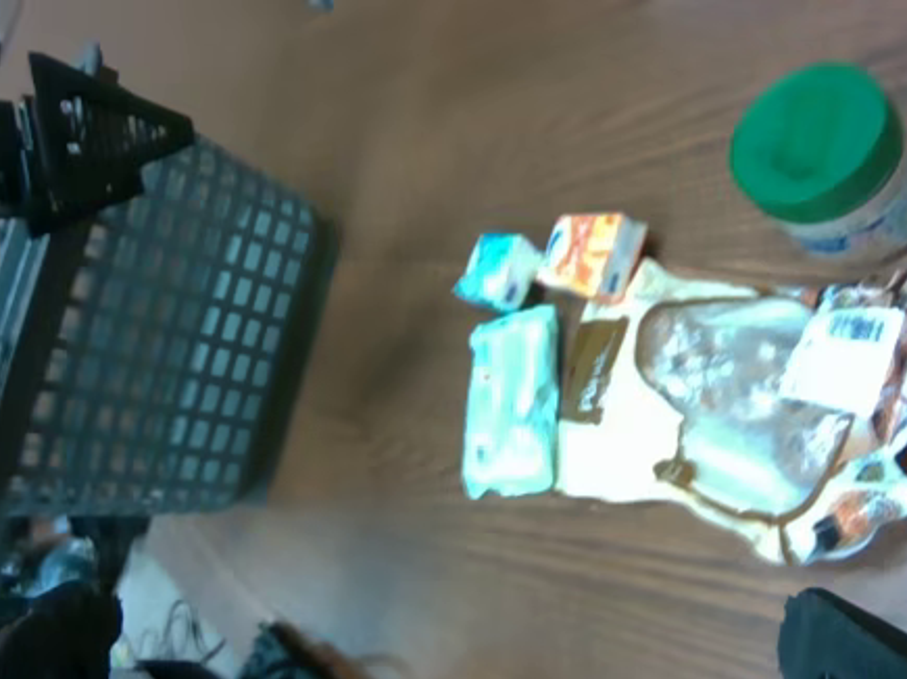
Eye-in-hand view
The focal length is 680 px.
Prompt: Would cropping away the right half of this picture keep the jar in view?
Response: no

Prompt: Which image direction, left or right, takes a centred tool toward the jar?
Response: right

